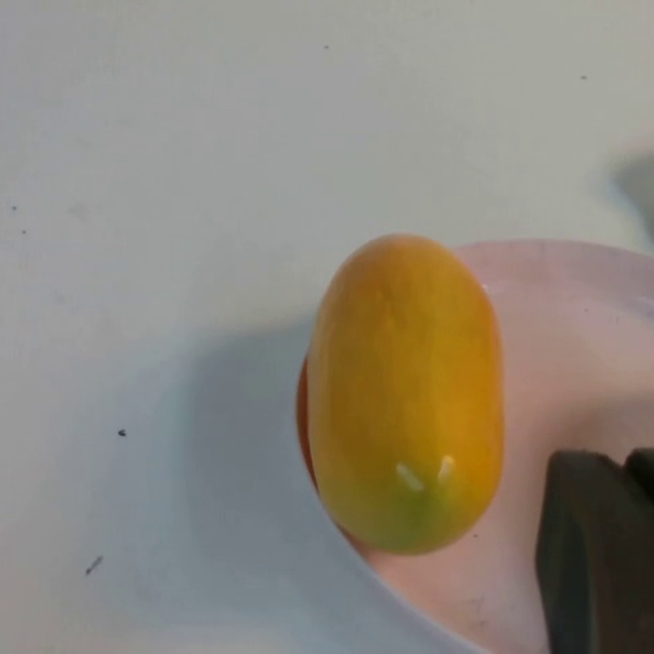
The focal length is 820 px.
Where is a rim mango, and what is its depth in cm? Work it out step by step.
Location: (409, 387)
Endpoints: (308, 399), (501, 392)
Size in the image = sqrt((501 - 308)**2 + (399 - 392)**2) = 193 px
True size ~ 5.0 cm
Depth = focal length * true size / size in the image = 820 * 5.0 / 193 = 21.2 cm
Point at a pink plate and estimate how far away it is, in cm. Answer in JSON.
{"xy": [587, 353], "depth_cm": 30.3}
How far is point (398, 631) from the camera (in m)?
0.225
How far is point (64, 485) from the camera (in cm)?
26.5
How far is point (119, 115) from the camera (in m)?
0.444
